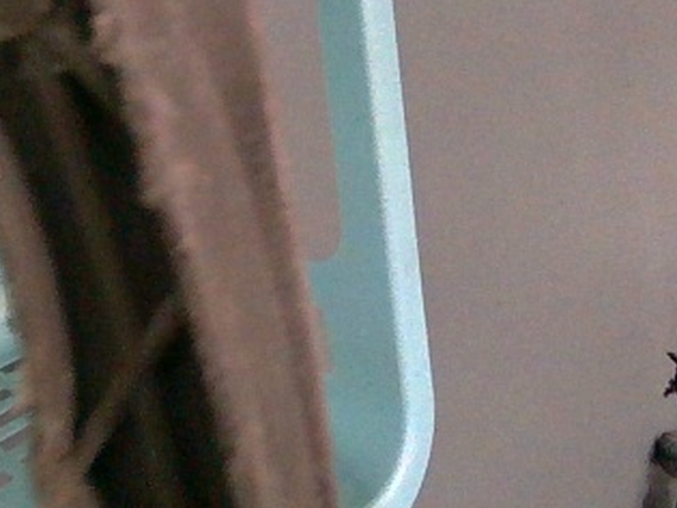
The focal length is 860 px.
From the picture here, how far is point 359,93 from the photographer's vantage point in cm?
27.0

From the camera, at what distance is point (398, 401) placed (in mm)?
305

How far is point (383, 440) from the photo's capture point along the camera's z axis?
1.005ft

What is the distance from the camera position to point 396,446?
12.01 inches

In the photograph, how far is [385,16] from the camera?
26.9 centimetres

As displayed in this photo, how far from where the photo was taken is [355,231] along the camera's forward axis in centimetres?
28.9

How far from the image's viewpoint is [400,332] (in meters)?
0.297
